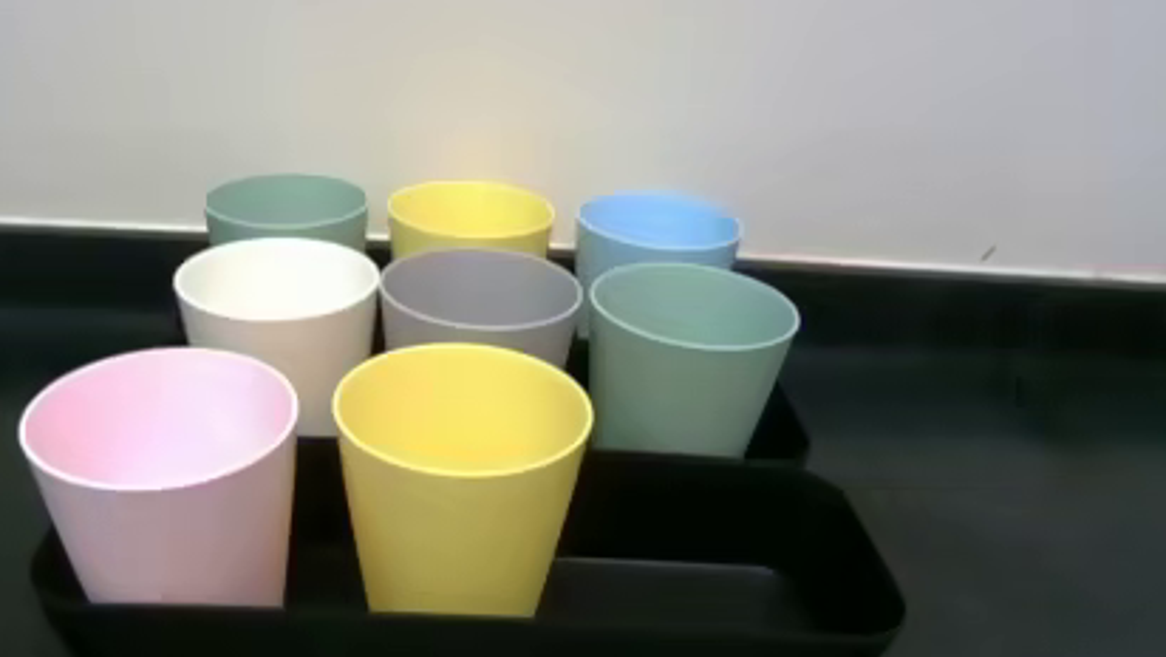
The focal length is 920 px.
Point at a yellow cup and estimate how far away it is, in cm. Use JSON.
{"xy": [462, 417], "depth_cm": 31.1}
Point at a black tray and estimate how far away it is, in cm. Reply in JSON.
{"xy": [720, 601], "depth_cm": 34.1}
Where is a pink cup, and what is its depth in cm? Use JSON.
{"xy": [159, 429], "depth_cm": 30.0}
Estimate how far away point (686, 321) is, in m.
0.39
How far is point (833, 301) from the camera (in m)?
0.52
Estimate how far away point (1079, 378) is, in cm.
53.8
